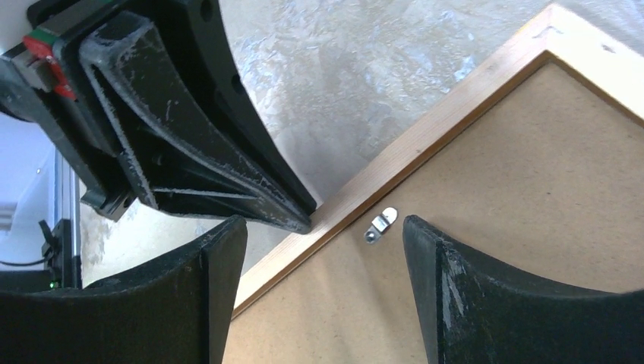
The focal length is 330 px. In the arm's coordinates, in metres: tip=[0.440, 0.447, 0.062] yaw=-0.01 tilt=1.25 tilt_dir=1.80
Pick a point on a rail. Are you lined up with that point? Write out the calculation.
Rail: pixel (425, 136)
Spot straight below the gripper: (359, 229)
Gap right in the picture ≈ 0.043 m
Gap up in the picture ≈ 0.037 m
Picture right, in the arm's axes = (cos(yaw), sin(yaw)) = (cos(-0.01), sin(-0.01)) = (1.000, -0.010)
Picture up, in the arm's axes = (-sin(yaw), cos(yaw)) = (0.010, 1.000)
Move = gap right · picture right + gap up · picture up = 0.043 · (1.000, -0.010) + 0.037 · (0.010, 1.000) = (0.043, 0.037) m
New position = tip + move = (0.440, 0.447) + (0.043, 0.037) = (0.483, 0.484) m
Distance to move = √(0.043² + 0.037²) = 0.057 m
Lined up (within 0.02 m)? 0.057 ≥ 0.02, so no
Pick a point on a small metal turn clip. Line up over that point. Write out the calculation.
Small metal turn clip: pixel (380, 225)
Spot straight below the gripper: (359, 229)
Gap right in the picture ≈ 0.012 m
Gap up in the picture ≈ 0.000 m
Picture right, in the arm's axes = (cos(yaw), sin(yaw)) = (cos(-0.01), sin(-0.01)) = (1.000, -0.010)
Picture up, in the arm's axes = (-sin(yaw), cos(yaw)) = (0.010, 1.000)
Move = gap right · picture right + gap up · picture up = 0.012 · (1.000, -0.010) + 0.000 · (0.010, 1.000) = (0.012, 0.000) m
New position = tip + move = (0.440, 0.447) + (0.012, 0.000) = (0.452, 0.447) m
Distance to move = √(0.012² + 0.000²) = 0.012 m
Lined up before moving (within 0.02 m)? 0.012 < 0.02, so yes
